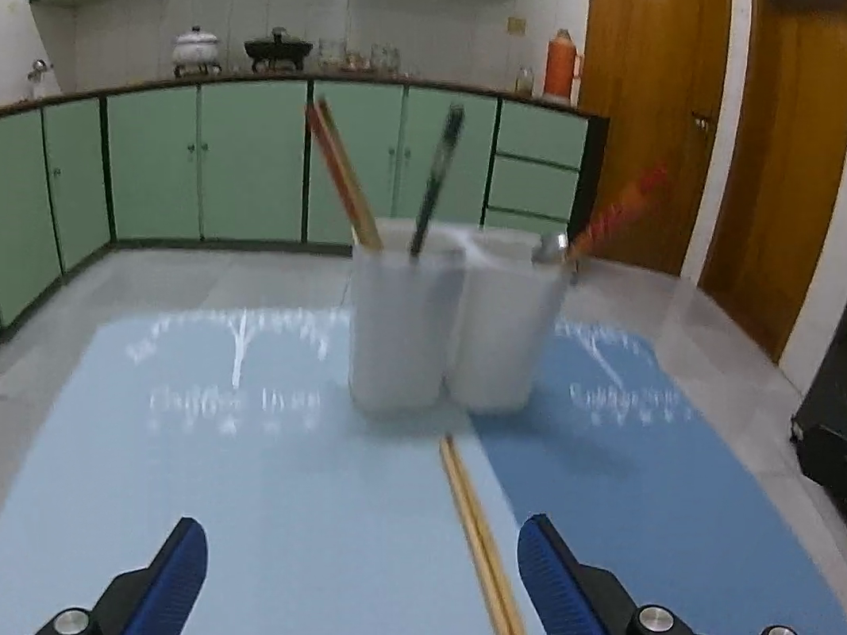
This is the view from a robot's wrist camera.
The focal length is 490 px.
In reality, the white utensil holder located at (403, 300) is 2.7 inches wide.
A ruler laid along the white utensil holder located at (403, 300) would read about 5.5 inches.
The distance from the camera to the white utensil holder located at (403, 300) is 11.7 inches.
